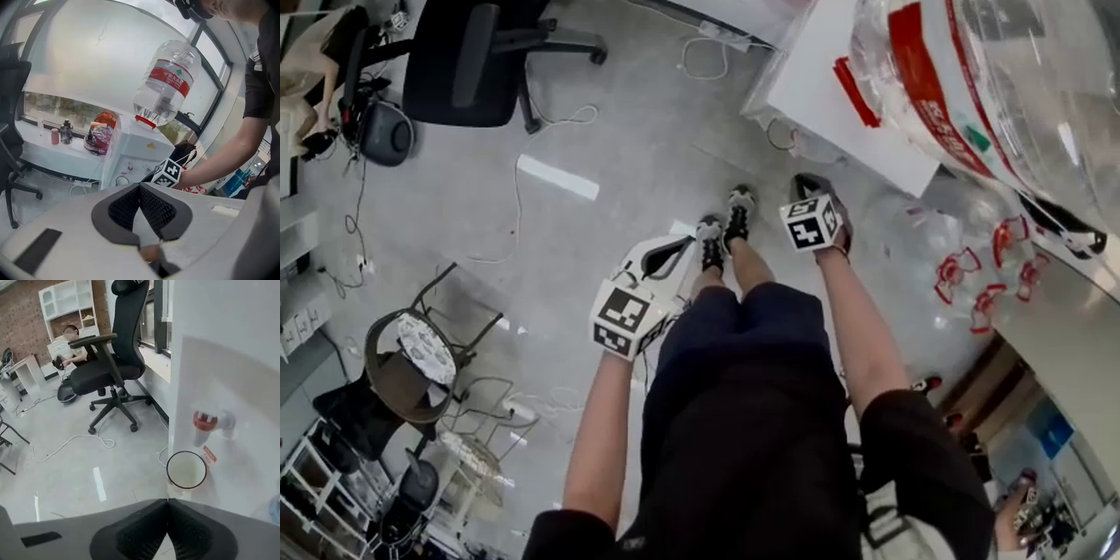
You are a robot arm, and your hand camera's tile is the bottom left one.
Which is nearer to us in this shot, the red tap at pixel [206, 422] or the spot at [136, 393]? the red tap at pixel [206, 422]
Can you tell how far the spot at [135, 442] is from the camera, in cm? 97.6 centimetres
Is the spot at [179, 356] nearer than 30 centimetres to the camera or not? yes
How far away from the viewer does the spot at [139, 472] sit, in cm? 78.1 centimetres
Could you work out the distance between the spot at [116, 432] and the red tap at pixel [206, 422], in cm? 103.2 centimetres
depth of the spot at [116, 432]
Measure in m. 1.096 metres
